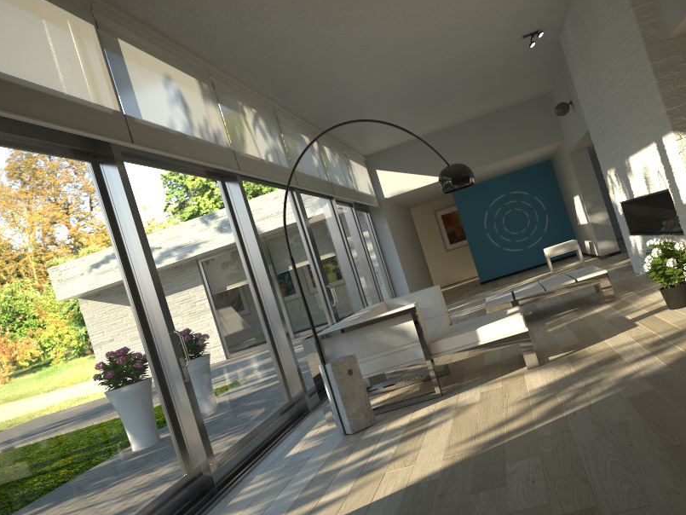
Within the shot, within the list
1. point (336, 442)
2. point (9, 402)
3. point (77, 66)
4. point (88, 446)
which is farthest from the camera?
point (336, 442)

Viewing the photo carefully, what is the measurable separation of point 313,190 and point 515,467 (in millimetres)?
6033

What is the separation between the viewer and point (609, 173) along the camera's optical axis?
8734 mm

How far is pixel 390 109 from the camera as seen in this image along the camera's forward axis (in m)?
10.5

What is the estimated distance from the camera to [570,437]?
3.25 m

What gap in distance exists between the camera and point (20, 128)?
150 inches

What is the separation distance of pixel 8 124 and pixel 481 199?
13.9 meters

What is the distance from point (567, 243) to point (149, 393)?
10746mm

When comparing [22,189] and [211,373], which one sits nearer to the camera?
[22,189]

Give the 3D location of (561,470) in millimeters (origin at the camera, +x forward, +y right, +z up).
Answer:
(2872, 839, -818)

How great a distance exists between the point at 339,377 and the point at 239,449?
825mm

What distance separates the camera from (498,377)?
5.18 metres

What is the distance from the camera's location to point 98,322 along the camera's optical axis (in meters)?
4.03

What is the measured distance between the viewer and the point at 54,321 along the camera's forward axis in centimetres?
367

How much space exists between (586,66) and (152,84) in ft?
16.4

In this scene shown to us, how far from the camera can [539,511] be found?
8.31 ft

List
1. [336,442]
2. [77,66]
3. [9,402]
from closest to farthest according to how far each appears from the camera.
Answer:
[9,402]
[77,66]
[336,442]

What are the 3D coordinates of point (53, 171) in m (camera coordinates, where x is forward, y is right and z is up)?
(4.06, -1.53, 0.45)

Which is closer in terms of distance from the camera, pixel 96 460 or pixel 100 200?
pixel 96 460

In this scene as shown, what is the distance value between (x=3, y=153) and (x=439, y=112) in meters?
8.88

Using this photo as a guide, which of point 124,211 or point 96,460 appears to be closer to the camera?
point 96,460

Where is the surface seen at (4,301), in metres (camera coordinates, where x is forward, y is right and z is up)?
(3.36, -1.48, -0.19)

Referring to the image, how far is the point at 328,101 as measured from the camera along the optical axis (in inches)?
353
